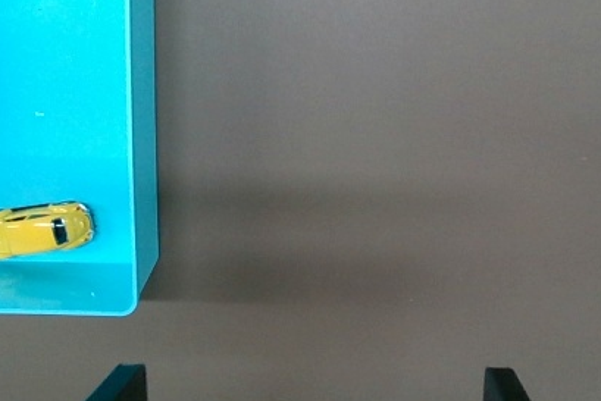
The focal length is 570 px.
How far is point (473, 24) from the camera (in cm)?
56.3
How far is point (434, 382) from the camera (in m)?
0.635
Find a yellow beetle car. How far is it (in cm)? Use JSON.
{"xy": [37, 228], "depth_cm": 54.1}
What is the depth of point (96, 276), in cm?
55.3
